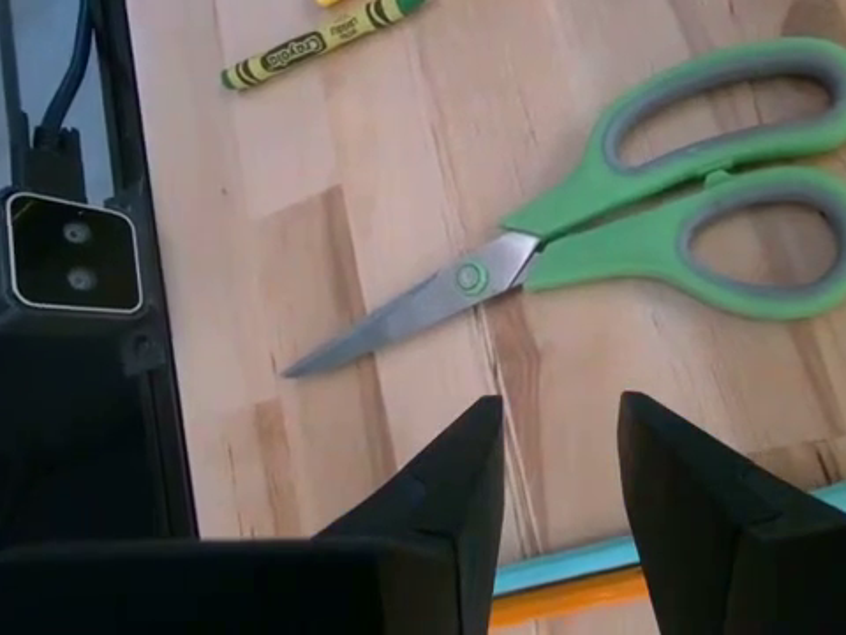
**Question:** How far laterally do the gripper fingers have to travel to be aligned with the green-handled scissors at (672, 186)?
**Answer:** 3.6 centimetres to the right.

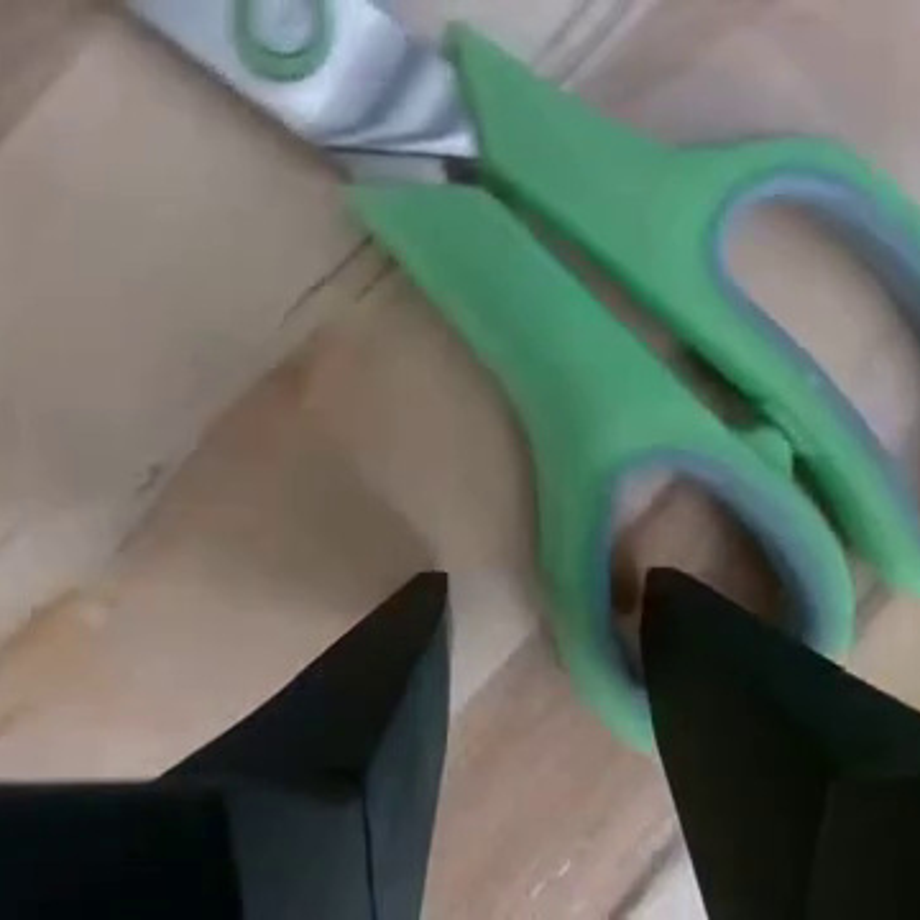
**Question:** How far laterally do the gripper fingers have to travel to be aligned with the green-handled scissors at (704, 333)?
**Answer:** 1.9 centimetres to the right.

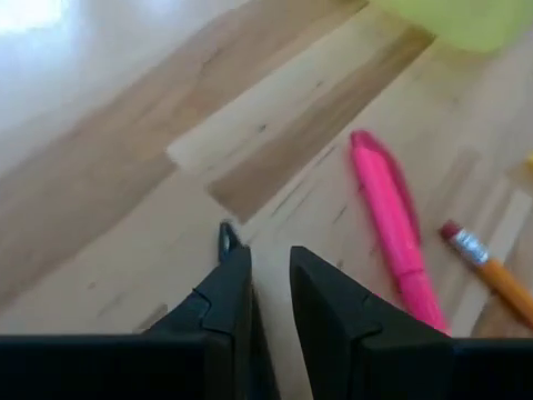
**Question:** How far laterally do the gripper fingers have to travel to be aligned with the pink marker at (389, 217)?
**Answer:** 4.6 centimetres to the right.

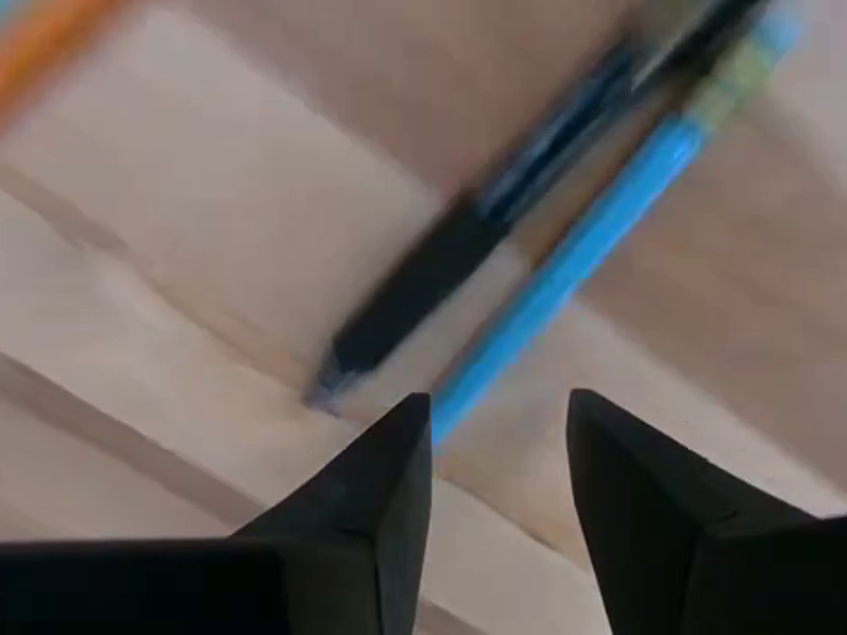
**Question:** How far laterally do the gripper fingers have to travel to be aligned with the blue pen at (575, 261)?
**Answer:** 1.3 centimetres to the right.

